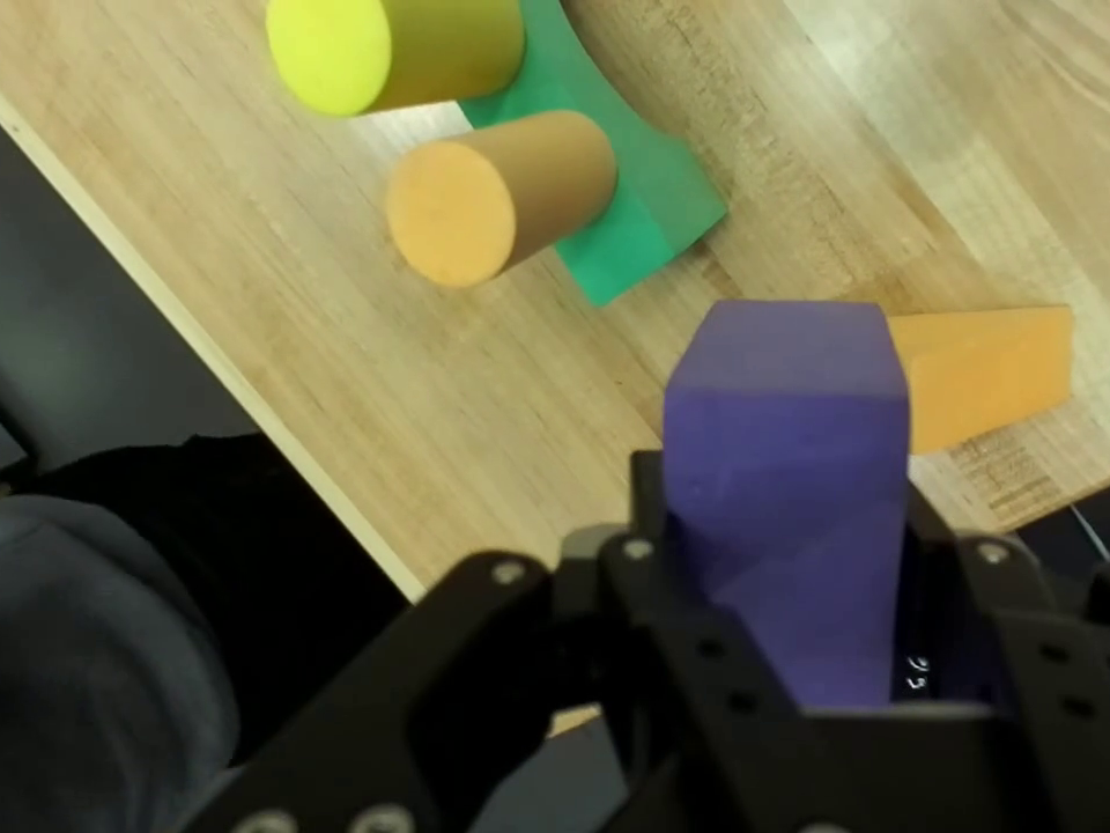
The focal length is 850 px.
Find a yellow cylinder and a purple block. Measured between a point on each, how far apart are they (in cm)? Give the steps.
Yellow cylinder: at (372, 56), depth: about 21.0 cm
Purple block: at (789, 395), depth: about 13.3 cm
Offset across the image: about 12.2 cm
Depth offset = 21.0 - 13.3 = 7.7 cm
Total distance = sqrt(offset across the image^2 + depth offset^2) = sqrt(12.2^2 + 7.7^2) = 14.4 cm
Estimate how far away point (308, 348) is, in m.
0.462
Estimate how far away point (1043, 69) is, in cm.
28.8
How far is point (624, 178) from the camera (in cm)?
27.8
